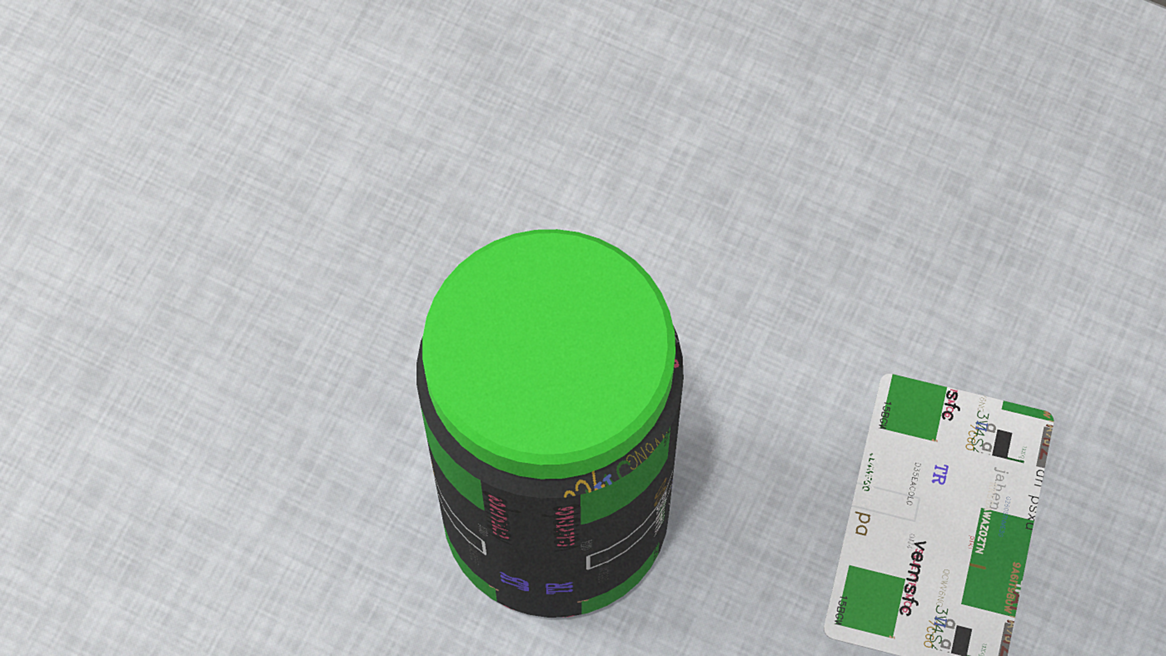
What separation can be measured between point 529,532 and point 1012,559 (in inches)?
6.64

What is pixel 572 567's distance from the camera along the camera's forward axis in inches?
25.34

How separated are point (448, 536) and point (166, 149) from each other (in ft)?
0.546

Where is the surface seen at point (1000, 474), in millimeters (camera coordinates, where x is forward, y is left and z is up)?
(713, -126, -44)

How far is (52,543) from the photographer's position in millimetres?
707

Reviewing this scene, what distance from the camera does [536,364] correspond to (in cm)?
57.6

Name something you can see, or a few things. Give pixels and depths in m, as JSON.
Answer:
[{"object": "jar", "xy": [551, 419], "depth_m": 0.571}]

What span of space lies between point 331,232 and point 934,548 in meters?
0.211

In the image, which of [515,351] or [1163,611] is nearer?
[515,351]

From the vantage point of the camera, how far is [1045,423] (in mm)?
719

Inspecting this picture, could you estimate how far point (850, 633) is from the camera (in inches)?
27.37

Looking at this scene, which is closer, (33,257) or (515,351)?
(515,351)

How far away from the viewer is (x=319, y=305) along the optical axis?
735 mm

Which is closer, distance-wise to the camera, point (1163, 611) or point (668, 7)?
point (1163, 611)

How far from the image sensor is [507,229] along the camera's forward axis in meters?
0.744

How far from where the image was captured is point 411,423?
0.721 meters

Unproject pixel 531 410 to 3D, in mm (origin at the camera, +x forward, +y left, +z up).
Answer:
(572, 12, -20)

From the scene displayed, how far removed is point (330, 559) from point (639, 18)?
20.6 centimetres
